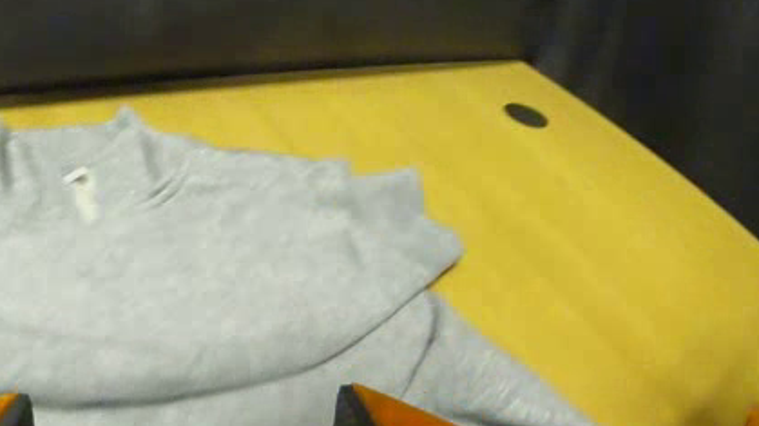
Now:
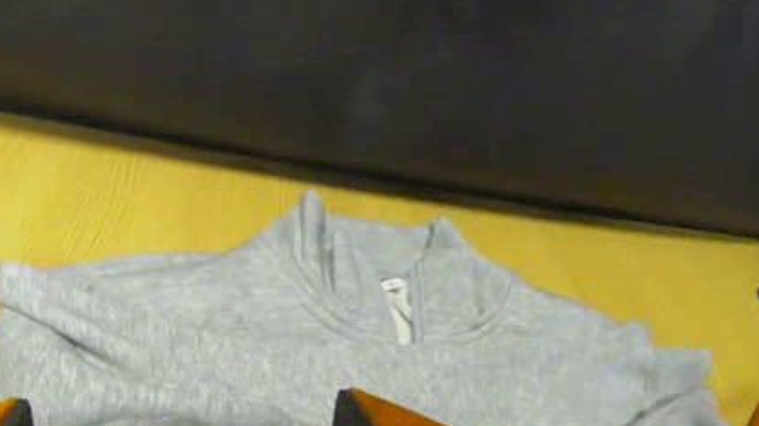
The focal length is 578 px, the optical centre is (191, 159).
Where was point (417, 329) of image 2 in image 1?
[104, 208]
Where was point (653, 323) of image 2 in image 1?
[374, 160]
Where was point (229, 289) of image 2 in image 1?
out of view
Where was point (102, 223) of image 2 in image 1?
out of view
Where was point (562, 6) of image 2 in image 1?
out of view
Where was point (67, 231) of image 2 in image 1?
out of view
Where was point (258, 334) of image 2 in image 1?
out of view
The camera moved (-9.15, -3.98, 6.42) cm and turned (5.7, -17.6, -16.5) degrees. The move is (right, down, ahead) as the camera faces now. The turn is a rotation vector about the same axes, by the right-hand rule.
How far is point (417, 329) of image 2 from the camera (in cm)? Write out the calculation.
In image 1: (104, 208)
Lens distortion: too large to triangulate
Estimated depth ≈ 30.8 cm
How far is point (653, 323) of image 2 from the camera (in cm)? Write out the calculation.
In image 1: (374, 160)
Lens distortion: too large to triangulate
Estimated depth ≈ 33.2 cm
